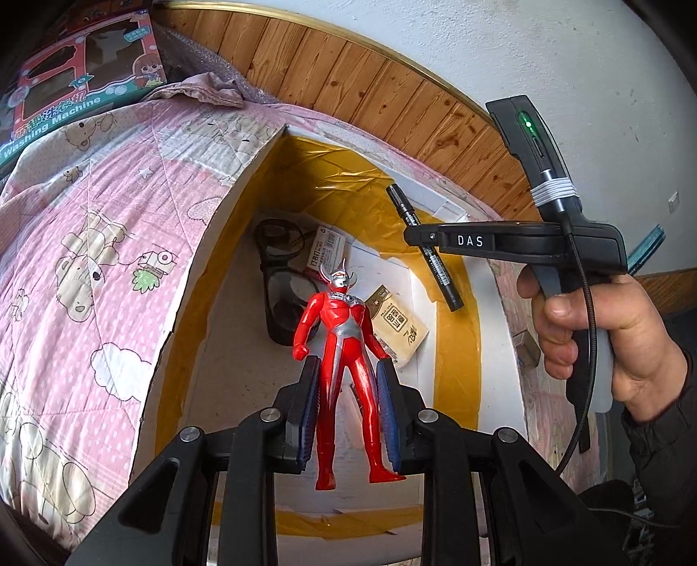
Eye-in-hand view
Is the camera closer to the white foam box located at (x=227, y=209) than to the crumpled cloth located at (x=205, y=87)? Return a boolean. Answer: True
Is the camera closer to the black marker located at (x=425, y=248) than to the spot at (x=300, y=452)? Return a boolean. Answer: False
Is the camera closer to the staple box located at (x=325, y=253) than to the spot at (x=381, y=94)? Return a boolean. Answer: True
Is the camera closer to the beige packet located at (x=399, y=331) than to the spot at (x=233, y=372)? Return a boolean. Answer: False
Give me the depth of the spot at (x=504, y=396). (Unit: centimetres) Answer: Approximately 16.9 centimetres.
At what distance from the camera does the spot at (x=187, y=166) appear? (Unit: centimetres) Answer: Approximately 28.8 centimetres.
